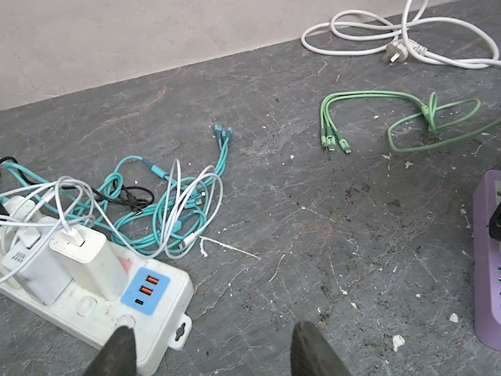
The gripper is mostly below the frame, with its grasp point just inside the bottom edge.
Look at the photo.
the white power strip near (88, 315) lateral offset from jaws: Left 4.1 inches.
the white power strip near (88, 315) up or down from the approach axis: Down.
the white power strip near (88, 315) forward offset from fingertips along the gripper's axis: 5.4 inches.
